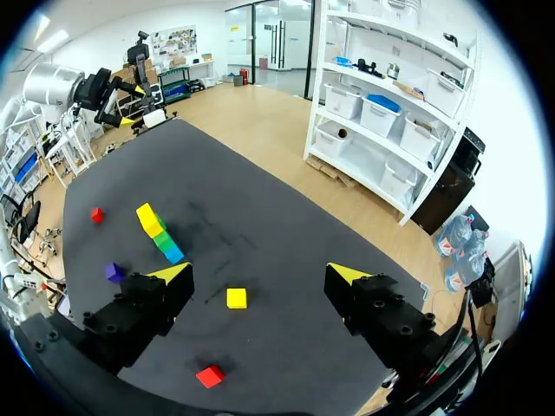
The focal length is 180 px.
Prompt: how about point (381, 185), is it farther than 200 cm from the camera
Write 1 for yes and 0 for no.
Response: 0

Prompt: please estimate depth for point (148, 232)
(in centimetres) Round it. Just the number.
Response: 28

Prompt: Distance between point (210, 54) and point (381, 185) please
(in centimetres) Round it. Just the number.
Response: 403

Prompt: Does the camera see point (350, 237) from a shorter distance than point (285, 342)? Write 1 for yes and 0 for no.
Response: 0

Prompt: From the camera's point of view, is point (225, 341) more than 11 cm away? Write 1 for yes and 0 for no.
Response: 1

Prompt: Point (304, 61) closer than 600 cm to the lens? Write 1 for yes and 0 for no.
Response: 1

